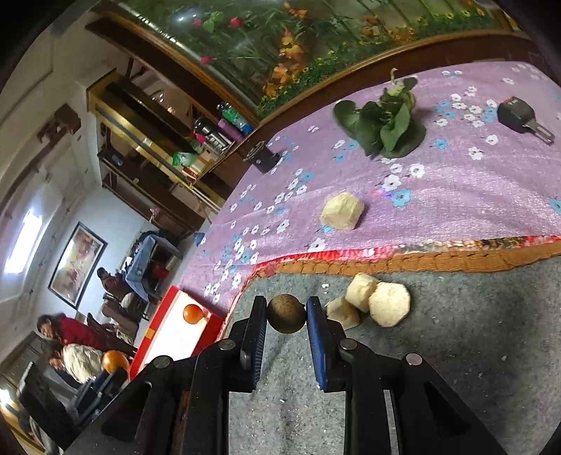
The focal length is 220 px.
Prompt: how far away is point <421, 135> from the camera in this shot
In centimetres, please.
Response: 20.9 cm

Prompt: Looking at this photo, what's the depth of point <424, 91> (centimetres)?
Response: 25.1 cm

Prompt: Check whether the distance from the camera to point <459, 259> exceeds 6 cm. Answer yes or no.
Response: yes

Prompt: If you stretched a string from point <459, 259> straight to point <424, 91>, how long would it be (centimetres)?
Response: 35.4 cm

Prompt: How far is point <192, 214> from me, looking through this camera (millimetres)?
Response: 3800 mm

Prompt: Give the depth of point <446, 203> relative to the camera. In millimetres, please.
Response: 151 mm

